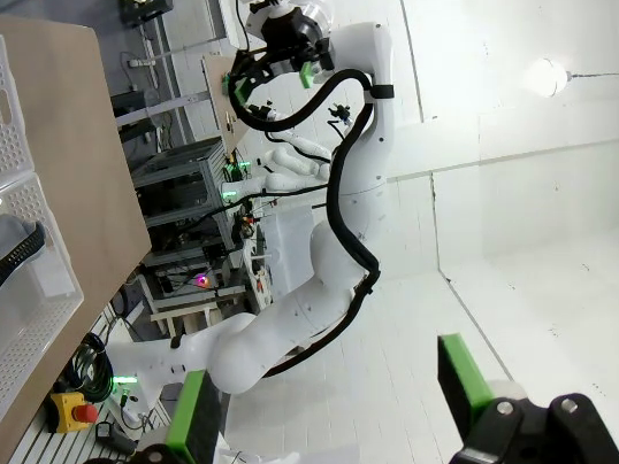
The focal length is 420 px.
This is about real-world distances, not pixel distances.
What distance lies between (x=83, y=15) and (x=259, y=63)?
7.205 feet

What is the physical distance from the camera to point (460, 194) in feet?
12.49

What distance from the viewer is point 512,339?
291.8 centimetres

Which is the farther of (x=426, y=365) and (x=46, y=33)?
(x=426, y=365)

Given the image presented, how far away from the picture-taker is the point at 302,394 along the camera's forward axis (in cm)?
301.4

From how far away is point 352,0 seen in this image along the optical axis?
308.9cm

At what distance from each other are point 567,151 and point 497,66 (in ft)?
3.79

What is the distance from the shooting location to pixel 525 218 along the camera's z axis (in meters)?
3.89

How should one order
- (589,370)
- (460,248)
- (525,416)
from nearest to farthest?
(525,416), (589,370), (460,248)

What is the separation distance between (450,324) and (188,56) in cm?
312.1

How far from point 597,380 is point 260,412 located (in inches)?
96.28

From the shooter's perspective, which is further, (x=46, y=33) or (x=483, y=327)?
(x=483, y=327)

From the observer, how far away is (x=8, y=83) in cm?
42.7

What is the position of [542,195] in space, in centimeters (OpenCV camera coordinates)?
(236.3, -38.1, 378.4)

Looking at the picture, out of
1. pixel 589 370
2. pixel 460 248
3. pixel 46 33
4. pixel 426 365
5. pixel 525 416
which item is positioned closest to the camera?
pixel 525 416

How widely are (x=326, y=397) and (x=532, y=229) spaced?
272.8 cm

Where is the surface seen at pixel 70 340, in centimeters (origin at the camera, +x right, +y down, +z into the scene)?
(-40.9, 18.4, 61.8)

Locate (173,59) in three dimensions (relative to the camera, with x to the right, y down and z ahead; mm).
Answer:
(-1124, -1442, 3140)

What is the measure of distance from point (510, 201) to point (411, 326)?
162.7 cm

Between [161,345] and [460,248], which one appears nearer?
[161,345]

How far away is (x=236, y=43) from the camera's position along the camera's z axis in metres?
3.03

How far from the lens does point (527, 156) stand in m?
3.62

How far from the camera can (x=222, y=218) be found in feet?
8.23
